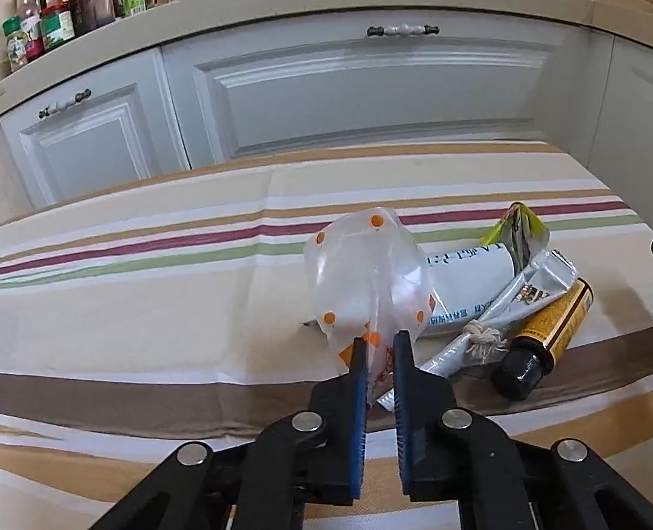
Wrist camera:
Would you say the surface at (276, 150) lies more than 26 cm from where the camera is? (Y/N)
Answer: Y
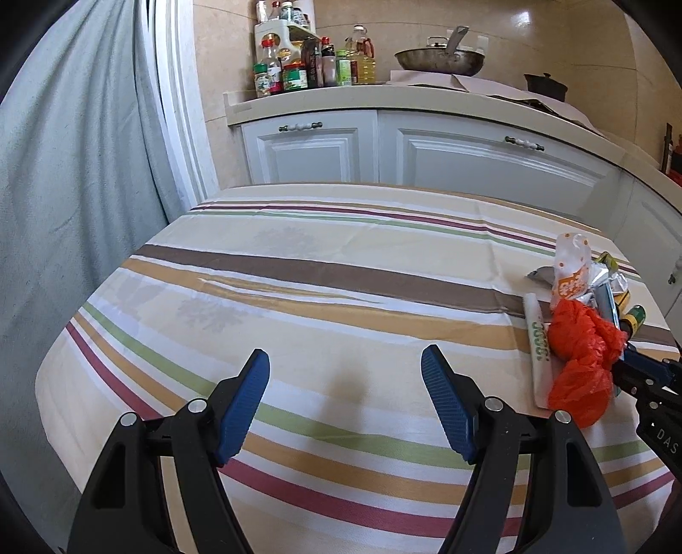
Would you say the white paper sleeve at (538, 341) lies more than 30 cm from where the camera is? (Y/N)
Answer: N
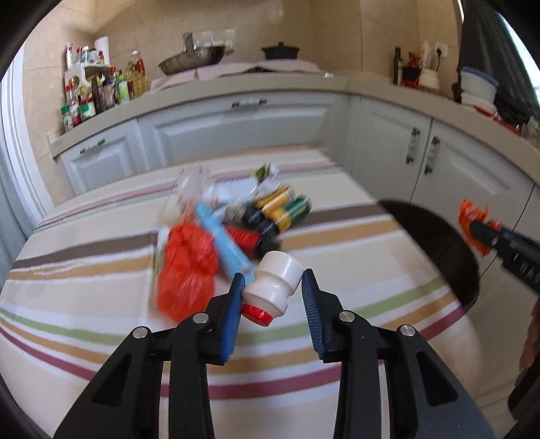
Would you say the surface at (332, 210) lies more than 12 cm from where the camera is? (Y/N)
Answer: Y
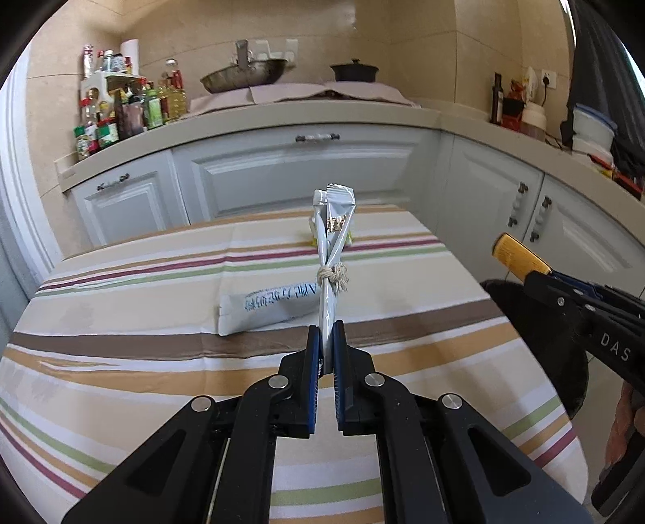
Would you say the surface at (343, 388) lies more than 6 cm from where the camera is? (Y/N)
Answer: Y
